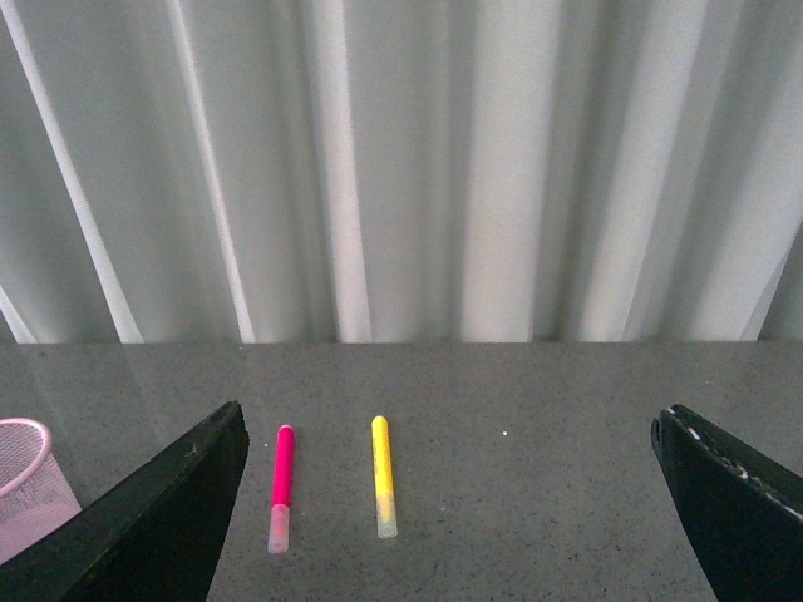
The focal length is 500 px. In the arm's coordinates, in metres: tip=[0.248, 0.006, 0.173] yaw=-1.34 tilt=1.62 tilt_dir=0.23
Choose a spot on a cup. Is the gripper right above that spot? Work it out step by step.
Cup: at (29, 489)
Going straight down, the gripper lands: below the image
Offset right in the image ≈ -0.277 m
Offset up in the image ≈ 0.170 m
Image right, in the arm's axes = (cos(yaw), sin(yaw)) = (cos(-1.34), sin(-1.34)) = (0.229, -0.973)
Image up, in the arm's axes = (-sin(yaw), cos(yaw)) = (0.973, 0.229)
Move = offset right × image right + offset up × image up = -0.277 × (0.229, -0.973) + 0.170 × (0.973, 0.229) = (0.102, 0.308) m
Goal = tip + move = (0.248, 0.006) + (0.102, 0.308) = (0.350, 0.314) m
Length of the move = √(0.102² + 0.308²) = 0.324 m
Lined up (within 0.02 m)? 0.324 ≥ 0.02, so no
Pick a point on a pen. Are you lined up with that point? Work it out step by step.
Pen: at (281, 484)
Going straight down, the gripper lands: below the image
Offset right in the image ≈ -0.122 m
Offset up in the image ≈ 0.236 m
Image right, in the arm's axes = (cos(yaw), sin(yaw)) = (cos(-1.34), sin(-1.34)) = (0.229, -0.973)
Image up, in the arm's axes = (-sin(yaw), cos(yaw)) = (0.973, 0.229)
Move = offset right × image right + offset up × image up = -0.122 × (0.229, -0.973) + 0.236 × (0.973, 0.229) = (0.202, 0.173) m
Goal = tip + move = (0.248, 0.006) + (0.202, 0.173) = (0.450, 0.179) m
Length of the move = √(0.202² + 0.173²) = 0.266 m
Lined up (within 0.02 m)? 0.266 ≥ 0.02, so no
